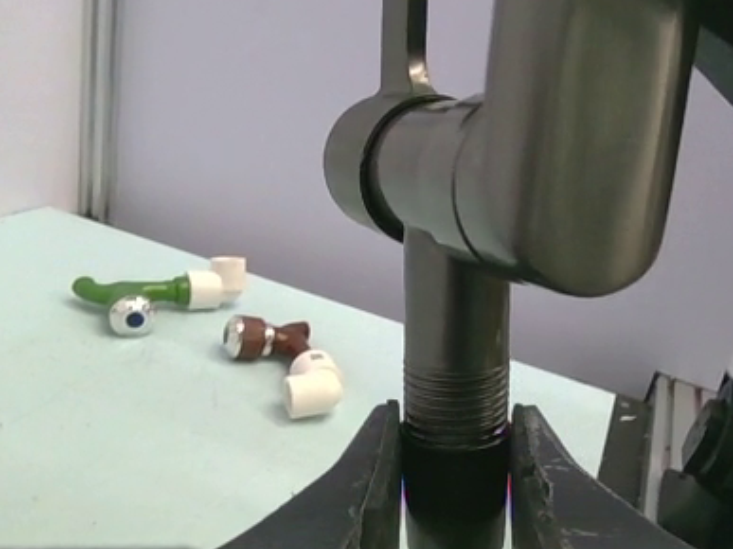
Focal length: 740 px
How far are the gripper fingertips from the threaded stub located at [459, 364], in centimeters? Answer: That's about 2.4cm.
